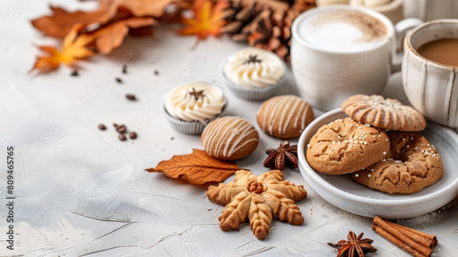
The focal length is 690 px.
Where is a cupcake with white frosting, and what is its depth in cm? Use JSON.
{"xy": [254, 73], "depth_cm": 58.9}
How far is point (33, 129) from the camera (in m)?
0.572
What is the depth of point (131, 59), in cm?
65.5
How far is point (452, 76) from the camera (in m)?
0.487
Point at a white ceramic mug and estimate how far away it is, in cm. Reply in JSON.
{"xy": [344, 65], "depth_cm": 54.5}
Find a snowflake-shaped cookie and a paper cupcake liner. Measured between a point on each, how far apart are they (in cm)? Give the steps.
Snowflake-shaped cookie: pixel (258, 201), depth ~ 48.5 cm
Paper cupcake liner: pixel (252, 91), depth ~ 58.9 cm
Gap in the image plane ~ 8.3 cm
Depth gap = 58.9 - 48.5 = 10.4 cm
Straight-line distance = sqrt(gap in the image plane**2 + depth gap**2) = sqrt(8.3**2 + 10.4**2) = 13.3 cm
